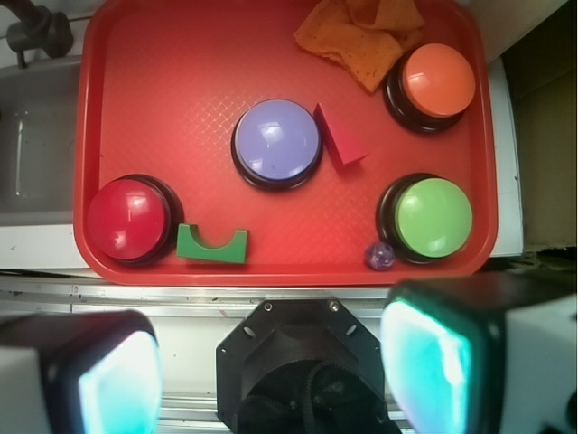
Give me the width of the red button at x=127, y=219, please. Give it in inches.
It measures about 3in.
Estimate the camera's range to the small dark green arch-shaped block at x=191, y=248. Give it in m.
Maybe 0.26m.
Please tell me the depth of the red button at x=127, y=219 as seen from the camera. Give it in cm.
Somewhere near 25cm.
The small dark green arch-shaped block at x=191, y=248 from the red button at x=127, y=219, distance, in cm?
Somewhere around 6cm.
